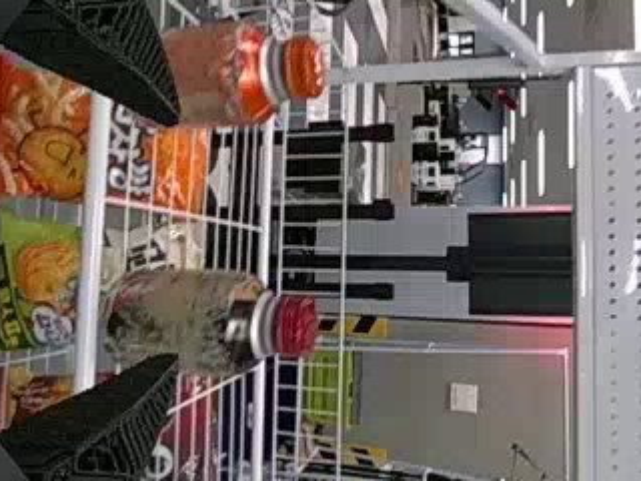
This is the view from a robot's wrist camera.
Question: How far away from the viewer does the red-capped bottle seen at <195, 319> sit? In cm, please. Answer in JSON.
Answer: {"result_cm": 25.9}

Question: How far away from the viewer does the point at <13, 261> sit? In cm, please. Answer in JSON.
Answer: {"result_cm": 47.6}

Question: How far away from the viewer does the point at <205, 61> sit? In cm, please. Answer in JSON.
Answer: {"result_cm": 26.8}

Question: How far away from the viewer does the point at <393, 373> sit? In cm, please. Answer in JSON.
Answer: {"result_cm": 204.1}

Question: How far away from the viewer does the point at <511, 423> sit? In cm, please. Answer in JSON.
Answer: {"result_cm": 184.8}

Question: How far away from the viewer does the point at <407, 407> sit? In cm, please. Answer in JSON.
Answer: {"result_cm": 200.7}

